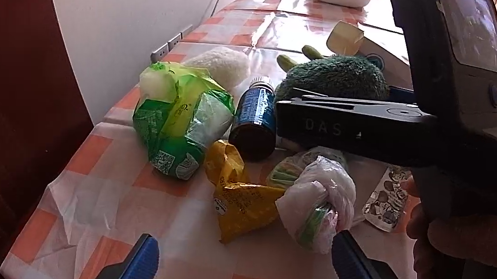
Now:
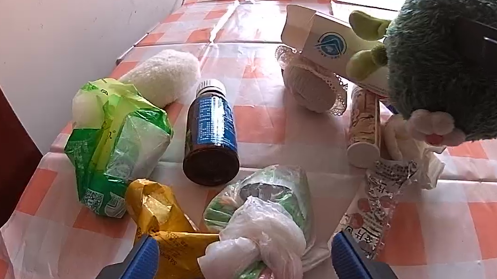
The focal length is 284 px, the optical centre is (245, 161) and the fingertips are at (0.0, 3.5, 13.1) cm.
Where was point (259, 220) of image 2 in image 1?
[328, 170]
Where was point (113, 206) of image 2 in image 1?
[185, 166]
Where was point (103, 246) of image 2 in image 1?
[165, 203]
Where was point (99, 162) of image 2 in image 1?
[170, 130]
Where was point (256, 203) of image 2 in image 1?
[324, 160]
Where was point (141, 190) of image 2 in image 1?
[224, 148]
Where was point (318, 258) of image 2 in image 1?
[356, 220]
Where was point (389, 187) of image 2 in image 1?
[407, 175]
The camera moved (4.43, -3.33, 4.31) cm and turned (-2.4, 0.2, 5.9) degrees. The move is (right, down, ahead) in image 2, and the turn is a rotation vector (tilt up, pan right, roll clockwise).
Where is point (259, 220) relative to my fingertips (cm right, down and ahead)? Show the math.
Match in image 1: (328, 170)
Lens distortion: small
Without the rotation = (328, 170) rotated by (2.4, -0.2, -5.9) degrees = (327, 150)
Disparity in y = 150 - 220 = -70 px
Pixels from centre = 150 - 161 = -11 px
Depth = (focal length * move down - pixels from centre * move ahead) / disparity = (284 * (-3.33) - (-11) * 4.31) / (-70) = (-945.72 - (-47.41)) / (-70) = -898.31 / (-70) = 12.8 cm
Right of the camera = (x - centre x) * depth / focal length = (259 - 245) * 12.8 / 284 = 0.6 cm
Down from the camera = (y - centre y) * depth / focal length = (220 - 161) * 12.8 / 284 = 2.7 cm
From the fingertips = (right, down, depth) - fingertips = (0.6, 2.7, 12.8) - (0.0, 3.5, 13.1) = (0.6, -0.8, -0.3) cm
Between the fingers? yes
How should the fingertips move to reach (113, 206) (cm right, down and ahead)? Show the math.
Match in image 1: (185, 166)
Lens distortion: too large to triangulate
Depth ~ 19.1 cm
Right of the camera ~ -9.7 cm
Down from the camera ~ 3.3 cm
From the fingertips = (right, down, depth) - fingertips = (-9.7, 3.3, 19.1) - (0.0, 3.5, 13.1) = (-9.7, -0.2, 6.0) cm
Between the fingers? no
